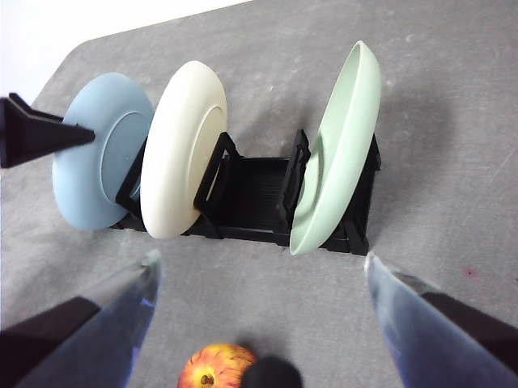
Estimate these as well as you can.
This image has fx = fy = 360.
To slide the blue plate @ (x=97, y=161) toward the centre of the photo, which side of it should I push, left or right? left
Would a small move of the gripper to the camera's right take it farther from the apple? yes
